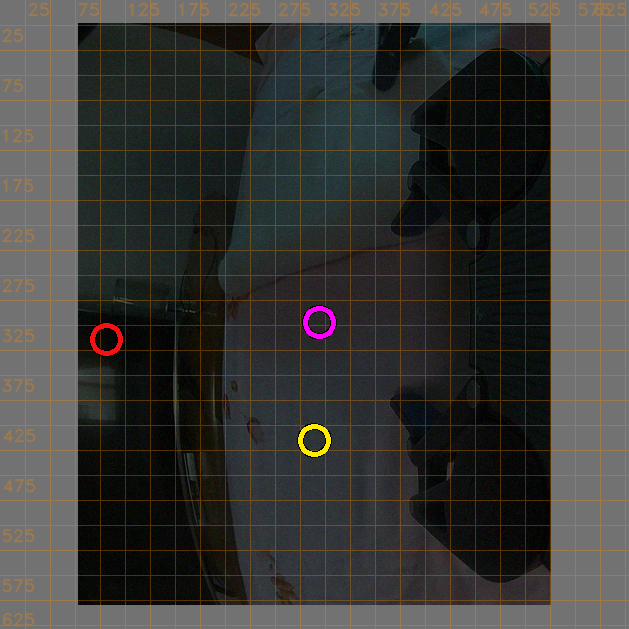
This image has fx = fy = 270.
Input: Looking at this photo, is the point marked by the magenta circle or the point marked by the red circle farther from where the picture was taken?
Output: The point marked by the red circle
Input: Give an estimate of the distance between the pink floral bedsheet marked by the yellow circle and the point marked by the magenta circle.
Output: 9.4 centimetres
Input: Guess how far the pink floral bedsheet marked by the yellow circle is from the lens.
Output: 19.8 centimetres
